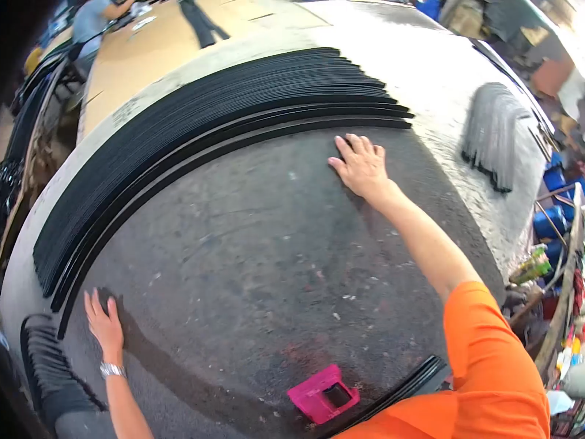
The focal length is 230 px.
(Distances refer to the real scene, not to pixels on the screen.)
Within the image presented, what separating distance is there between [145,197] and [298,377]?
0.50 m

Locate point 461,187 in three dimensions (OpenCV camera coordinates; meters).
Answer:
(0.537, -0.110, 0.572)

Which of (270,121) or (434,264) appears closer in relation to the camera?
(434,264)

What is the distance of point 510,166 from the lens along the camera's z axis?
0.61m

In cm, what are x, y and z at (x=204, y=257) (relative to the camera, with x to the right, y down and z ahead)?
(-17.7, 7.3, 42.0)

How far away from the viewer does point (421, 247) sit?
12.48 inches

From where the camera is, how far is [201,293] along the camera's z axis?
1.322ft

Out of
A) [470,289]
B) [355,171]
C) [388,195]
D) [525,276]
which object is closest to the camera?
[470,289]

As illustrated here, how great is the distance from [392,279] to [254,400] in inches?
15.16

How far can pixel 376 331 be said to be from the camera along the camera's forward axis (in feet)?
1.28

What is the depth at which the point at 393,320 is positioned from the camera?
15.50 inches

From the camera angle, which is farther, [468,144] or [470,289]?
[468,144]

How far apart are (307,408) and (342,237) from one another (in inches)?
13.84

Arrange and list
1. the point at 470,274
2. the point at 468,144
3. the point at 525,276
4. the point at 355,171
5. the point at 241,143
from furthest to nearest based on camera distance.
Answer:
1. the point at 525,276
2. the point at 468,144
3. the point at 241,143
4. the point at 355,171
5. the point at 470,274

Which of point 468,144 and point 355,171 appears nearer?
point 355,171

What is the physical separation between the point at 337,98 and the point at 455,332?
0.54 m

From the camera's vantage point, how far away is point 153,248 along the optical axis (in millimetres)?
418

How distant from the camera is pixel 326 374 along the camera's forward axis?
1.155 ft

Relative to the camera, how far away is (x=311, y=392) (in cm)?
32.2

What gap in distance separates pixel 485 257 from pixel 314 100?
610 millimetres

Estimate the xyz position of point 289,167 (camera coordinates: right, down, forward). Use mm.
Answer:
(-8, -110, 471)

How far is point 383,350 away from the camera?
380 millimetres

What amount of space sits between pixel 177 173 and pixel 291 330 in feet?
1.33
